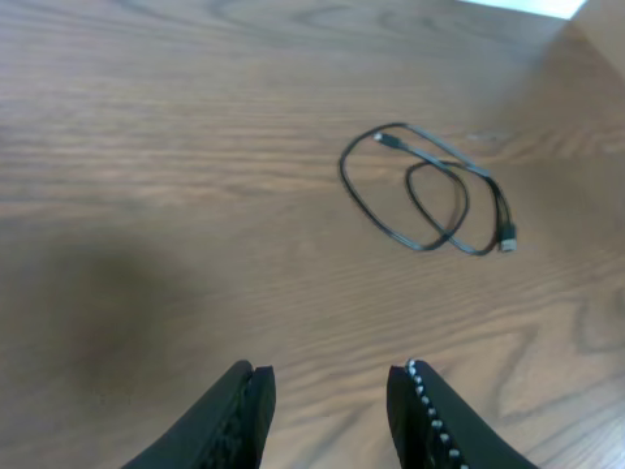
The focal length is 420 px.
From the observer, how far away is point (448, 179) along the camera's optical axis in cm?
44.8

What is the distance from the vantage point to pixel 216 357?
272mm

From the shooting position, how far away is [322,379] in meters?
0.287

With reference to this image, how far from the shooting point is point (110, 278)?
0.907 feet

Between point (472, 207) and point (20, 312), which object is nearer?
point (20, 312)

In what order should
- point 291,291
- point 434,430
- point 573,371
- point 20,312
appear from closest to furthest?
point 434,430 < point 20,312 < point 291,291 < point 573,371

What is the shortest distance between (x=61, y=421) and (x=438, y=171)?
1.261 ft

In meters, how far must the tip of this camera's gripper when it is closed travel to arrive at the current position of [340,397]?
0.205

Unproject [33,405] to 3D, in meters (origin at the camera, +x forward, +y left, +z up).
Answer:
(0.228, 0.147, -0.090)

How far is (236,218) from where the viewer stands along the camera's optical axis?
1.091 feet

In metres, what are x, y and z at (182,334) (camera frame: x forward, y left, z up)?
(0.273, 0.082, -0.063)

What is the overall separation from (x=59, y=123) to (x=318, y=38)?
0.306 meters

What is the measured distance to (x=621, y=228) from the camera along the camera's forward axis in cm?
51.5

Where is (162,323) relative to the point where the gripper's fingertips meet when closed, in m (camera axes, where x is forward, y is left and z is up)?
(0.177, 0.099, -0.023)

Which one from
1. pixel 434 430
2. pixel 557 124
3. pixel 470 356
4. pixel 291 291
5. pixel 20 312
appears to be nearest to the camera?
pixel 434 430

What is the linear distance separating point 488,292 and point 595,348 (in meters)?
0.123

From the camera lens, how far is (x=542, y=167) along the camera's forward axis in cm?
52.5

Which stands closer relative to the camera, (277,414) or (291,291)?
(277,414)

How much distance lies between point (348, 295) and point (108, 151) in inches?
8.34

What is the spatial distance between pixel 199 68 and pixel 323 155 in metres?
0.144

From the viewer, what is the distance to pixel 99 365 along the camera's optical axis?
249mm

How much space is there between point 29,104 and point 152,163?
0.099 metres

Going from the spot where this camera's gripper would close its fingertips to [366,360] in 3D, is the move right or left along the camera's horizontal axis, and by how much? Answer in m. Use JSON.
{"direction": "right", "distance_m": 0.036}

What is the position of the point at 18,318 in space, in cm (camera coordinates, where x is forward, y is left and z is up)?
(24.8, 16.7, -4.8)

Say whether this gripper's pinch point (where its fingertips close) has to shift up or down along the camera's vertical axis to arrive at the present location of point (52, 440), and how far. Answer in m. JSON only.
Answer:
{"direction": "down", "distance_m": 0.073}

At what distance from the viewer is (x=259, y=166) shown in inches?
14.48

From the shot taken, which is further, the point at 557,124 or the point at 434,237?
the point at 557,124
